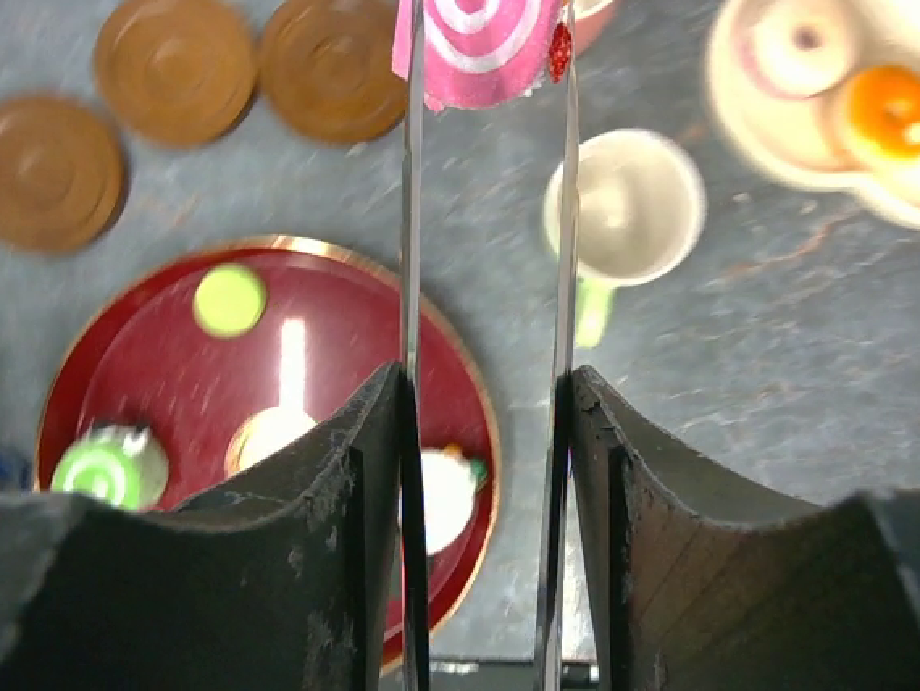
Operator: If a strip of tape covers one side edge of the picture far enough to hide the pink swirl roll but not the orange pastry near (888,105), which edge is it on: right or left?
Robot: left
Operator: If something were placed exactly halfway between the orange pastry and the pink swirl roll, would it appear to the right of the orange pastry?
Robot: no
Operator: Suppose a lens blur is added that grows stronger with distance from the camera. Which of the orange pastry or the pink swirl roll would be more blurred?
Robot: the orange pastry
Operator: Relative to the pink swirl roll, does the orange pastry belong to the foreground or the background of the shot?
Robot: the background
